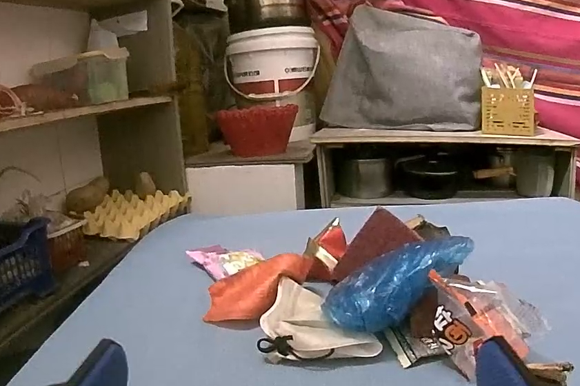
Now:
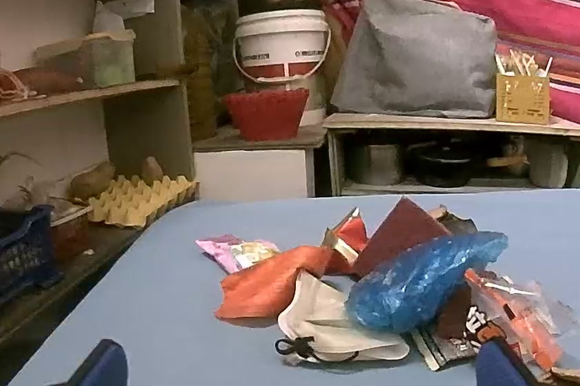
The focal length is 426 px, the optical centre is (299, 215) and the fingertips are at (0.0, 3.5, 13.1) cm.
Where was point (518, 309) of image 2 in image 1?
[479, 307]
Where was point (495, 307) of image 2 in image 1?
[458, 305]
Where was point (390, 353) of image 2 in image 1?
[363, 351]
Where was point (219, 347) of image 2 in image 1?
[207, 347]
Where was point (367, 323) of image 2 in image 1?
[341, 323]
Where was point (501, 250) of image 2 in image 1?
[466, 253]
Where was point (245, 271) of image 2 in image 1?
[231, 278]
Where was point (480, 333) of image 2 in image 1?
[447, 331]
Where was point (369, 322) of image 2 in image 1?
[343, 322]
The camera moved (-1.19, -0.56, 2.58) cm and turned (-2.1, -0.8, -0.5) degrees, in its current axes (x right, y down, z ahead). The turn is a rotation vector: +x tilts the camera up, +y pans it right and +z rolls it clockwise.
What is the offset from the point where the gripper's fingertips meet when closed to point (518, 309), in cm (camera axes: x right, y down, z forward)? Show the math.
Match in image 1: (479, 307)
Lens distortion: too large to triangulate
Depth by eye ≈ 22.5 cm
Right of the camera ≈ 13.1 cm
Down from the camera ≈ 5.6 cm
Offset = (right, down, depth) - fingertips = (13.1, 5.6, 22.5) - (0.0, 3.5, 13.1) = (13.1, 2.1, 9.4) cm
Would the fingertips close on that exact spot? no
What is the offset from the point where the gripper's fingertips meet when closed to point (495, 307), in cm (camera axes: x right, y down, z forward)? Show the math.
Match in image 1: (458, 305)
Lens distortion: too large to triangulate
Depth by eye ≈ 23.6 cm
Right of the camera ≈ 12.0 cm
Down from the camera ≈ 5.6 cm
Offset = (right, down, depth) - fingertips = (12.0, 5.6, 23.6) - (0.0, 3.5, 13.1) = (12.0, 2.1, 10.5) cm
Would the fingertips close on that exact spot? no
